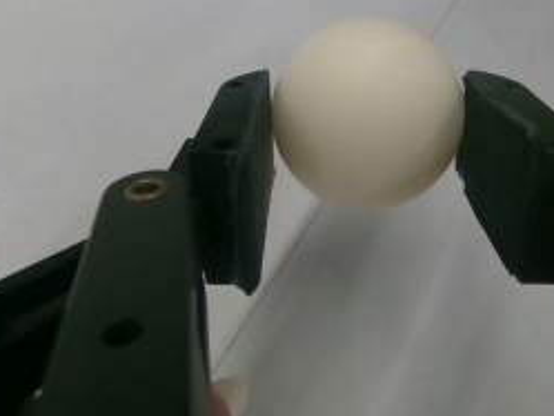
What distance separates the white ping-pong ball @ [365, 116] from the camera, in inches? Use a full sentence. Looking through the camera, the white ping-pong ball @ [365, 116] is about 3.0 in away.
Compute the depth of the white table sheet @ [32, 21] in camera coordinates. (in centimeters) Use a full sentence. The white table sheet @ [32, 21] has a depth from the camera of 17.0 cm.
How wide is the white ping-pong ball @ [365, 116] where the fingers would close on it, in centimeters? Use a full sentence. The white ping-pong ball @ [365, 116] has a width of 3.5 cm.
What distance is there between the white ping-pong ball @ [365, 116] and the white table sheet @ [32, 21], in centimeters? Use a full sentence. The vector from the white ping-pong ball @ [365, 116] to the white table sheet @ [32, 21] has a length of 15.2 cm.
